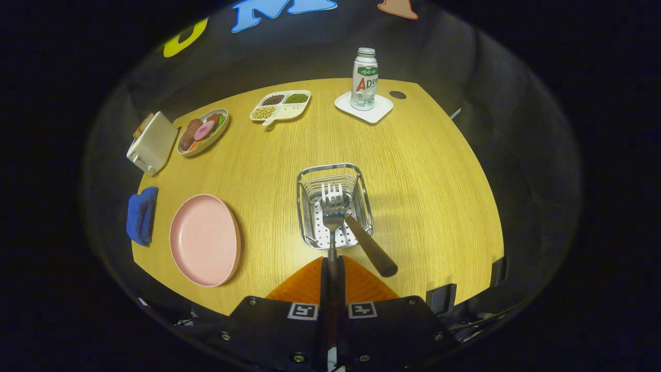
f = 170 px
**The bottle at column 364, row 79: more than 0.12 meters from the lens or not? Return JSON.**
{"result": true}

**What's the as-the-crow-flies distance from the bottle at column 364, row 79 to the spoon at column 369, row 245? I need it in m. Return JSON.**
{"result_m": 0.375}

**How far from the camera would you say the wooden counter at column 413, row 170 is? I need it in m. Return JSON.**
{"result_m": 0.306}

